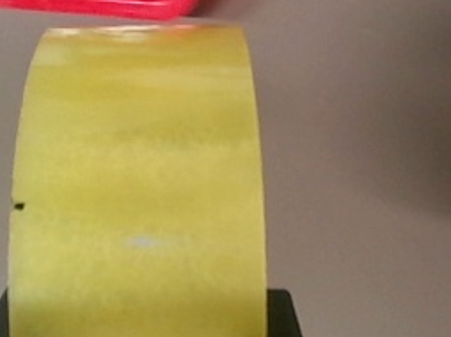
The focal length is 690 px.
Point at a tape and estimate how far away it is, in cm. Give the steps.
Pixel: (135, 242)
Opposite edges: (10, 249), (264, 244)
Span in pixels = √((264 − 10)² + (249 − 244)²) = 254 px
Real span ≈ 4.9 cm
Distance from the camera = focal length × real span ÷ span in pixels = 690 × 4.9 ÷ 254 = 13.3 cm
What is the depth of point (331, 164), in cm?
40.6
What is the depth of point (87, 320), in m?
0.131
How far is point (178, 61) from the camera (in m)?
0.153
